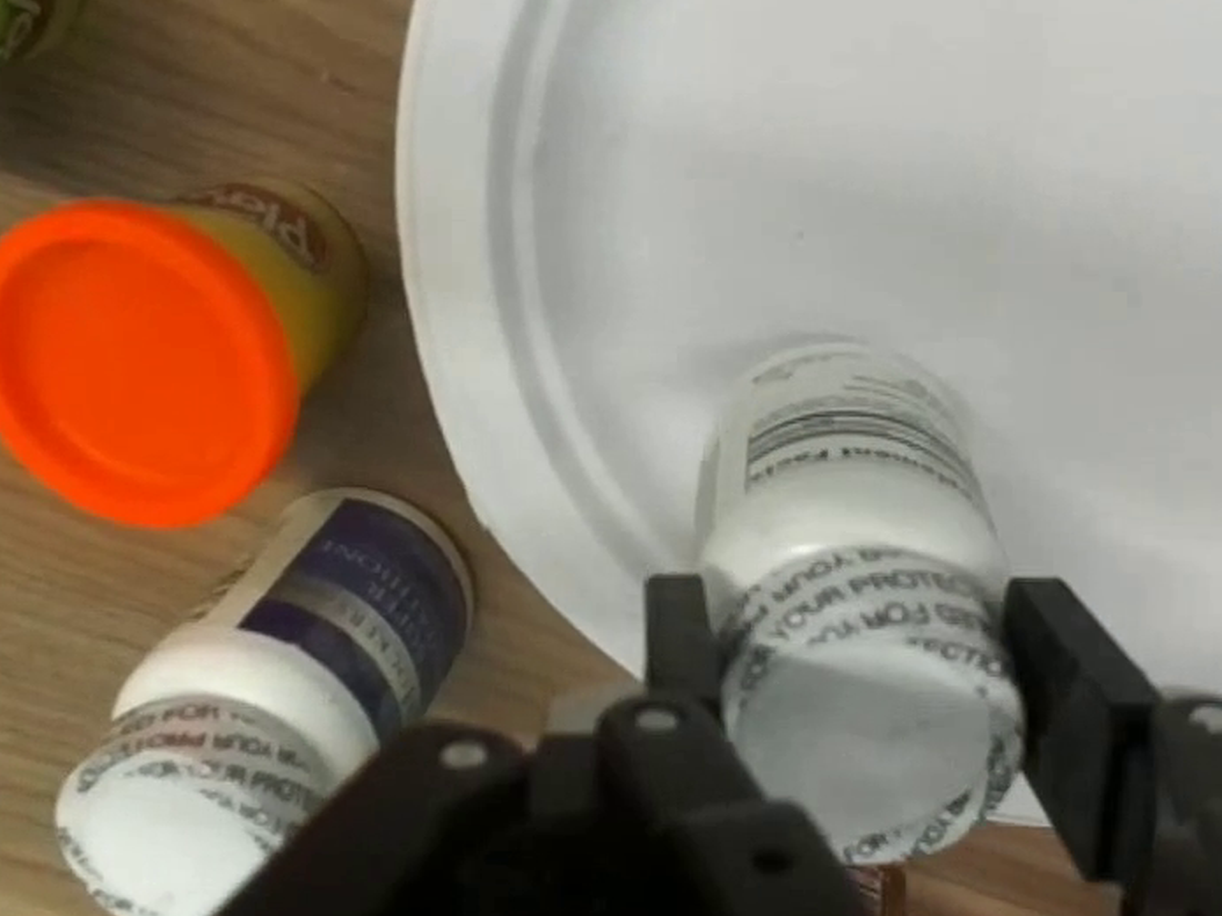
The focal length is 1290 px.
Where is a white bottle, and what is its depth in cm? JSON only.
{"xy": [296, 670], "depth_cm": 20.6}
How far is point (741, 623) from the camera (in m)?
0.16
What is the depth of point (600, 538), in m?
0.24
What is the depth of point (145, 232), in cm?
18.2
